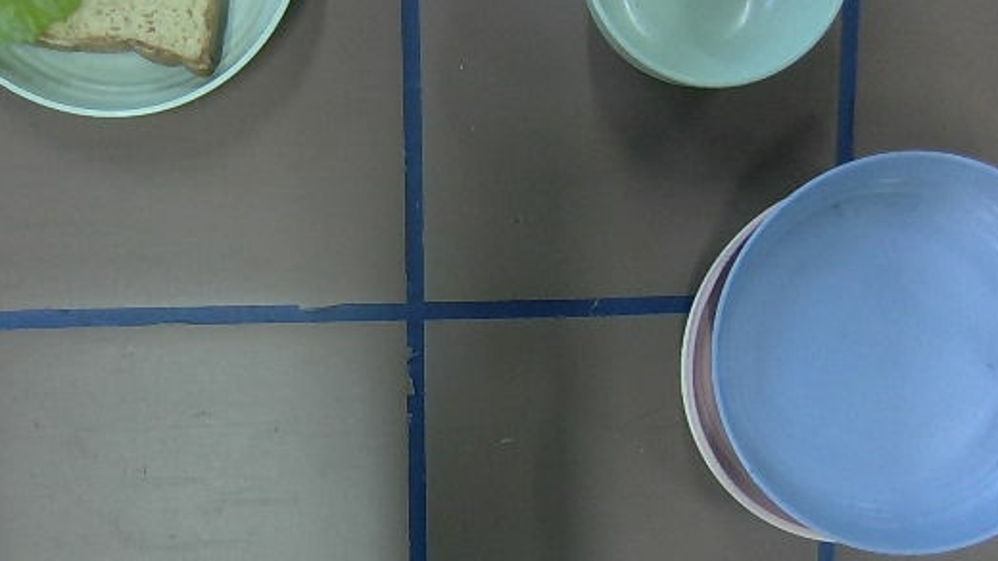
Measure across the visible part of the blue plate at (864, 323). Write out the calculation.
Physical span ~ 20.5 cm
Opposite edges: (862, 160), (862, 548)
Span in the image = 548 - 160 = 388 px
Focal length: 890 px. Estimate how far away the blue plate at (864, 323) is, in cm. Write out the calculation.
Distance from the camera = focal length * physical span / span in the image = 890 * 20.5 / 388 = 47.0 cm
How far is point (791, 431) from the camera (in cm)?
50.5
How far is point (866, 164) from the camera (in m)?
0.444
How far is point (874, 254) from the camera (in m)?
0.493
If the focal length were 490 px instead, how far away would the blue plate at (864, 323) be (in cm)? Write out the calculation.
Distance from the camera = focal length * physical span / span in the image = 490 * 20.5 / 388 = 25.9 cm
